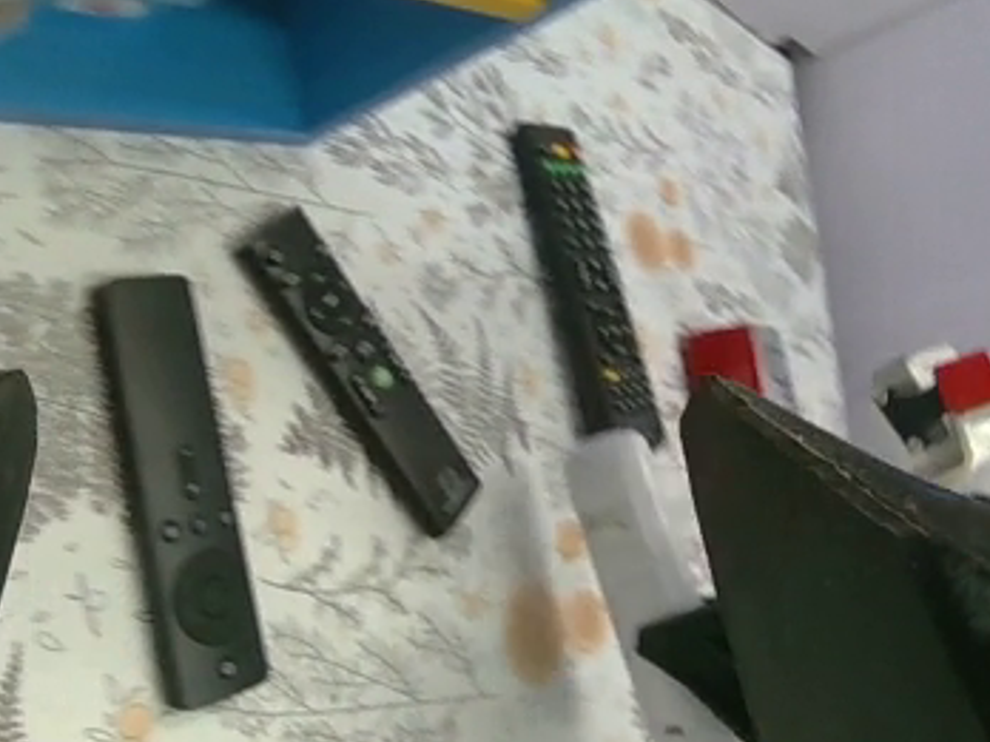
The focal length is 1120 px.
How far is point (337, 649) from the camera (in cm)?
43.3
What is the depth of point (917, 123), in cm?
88.2
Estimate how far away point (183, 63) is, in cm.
44.3
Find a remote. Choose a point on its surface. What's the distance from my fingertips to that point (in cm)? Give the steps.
Where the fingertips would meet: pixel (360, 407), depth ≈ 14.9 cm
Remote: pixel (180, 504), depth ≈ 38.6 cm
Ahead = object depth − fingertip depth = 38.6 − 14.9 = 23.7 cm
Right of the fingertips ≈ -6.4 cm
Down from the fingertips ≈ 6.3 cm
Total distance = √(ahead² + right² + down²) = √(23.7² + (-6.4)² + 6.3²) = 25.3 cm
